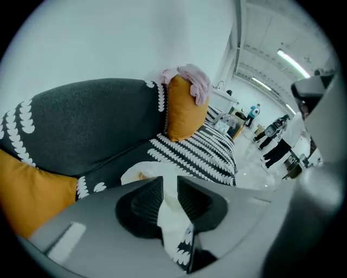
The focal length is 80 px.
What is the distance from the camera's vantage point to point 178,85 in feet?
1.117

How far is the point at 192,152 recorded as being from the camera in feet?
1.443

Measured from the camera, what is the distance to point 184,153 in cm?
42.3

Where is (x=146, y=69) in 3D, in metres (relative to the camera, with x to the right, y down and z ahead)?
(-0.127, -0.332, 0.315)

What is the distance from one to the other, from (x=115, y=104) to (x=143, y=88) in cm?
13.5

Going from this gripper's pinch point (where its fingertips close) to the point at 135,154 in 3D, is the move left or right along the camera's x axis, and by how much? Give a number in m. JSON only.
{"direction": "left", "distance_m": 0.177}

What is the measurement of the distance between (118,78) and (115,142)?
249mm

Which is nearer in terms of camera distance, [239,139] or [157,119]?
[157,119]

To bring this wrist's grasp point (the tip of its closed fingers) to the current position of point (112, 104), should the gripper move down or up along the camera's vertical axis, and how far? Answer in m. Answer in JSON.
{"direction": "up", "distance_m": 0.172}

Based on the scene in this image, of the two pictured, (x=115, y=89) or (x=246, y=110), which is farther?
(x=246, y=110)

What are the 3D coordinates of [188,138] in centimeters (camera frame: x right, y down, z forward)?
(11.0, -0.3, 54.0)

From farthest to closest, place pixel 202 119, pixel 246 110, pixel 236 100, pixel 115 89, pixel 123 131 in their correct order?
pixel 246 110
pixel 236 100
pixel 202 119
pixel 123 131
pixel 115 89

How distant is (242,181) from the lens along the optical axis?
0.851m

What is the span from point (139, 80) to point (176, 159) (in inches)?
15.58

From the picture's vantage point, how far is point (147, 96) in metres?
0.332

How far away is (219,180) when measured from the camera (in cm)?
34.1

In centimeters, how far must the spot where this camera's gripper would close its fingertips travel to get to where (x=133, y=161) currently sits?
27.5

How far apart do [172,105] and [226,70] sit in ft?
10.479

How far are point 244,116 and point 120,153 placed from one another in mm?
3352

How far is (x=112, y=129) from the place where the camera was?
26.2cm

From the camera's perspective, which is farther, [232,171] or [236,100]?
[236,100]

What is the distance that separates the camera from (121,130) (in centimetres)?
29.4

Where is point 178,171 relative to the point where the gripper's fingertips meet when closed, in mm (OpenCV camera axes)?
(15, 83, 215)

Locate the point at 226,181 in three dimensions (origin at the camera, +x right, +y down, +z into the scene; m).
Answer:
(0.258, 0.209, 0.328)

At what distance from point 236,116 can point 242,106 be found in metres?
2.961

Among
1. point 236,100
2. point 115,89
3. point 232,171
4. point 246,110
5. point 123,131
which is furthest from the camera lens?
point 246,110

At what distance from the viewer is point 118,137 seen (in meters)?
0.291
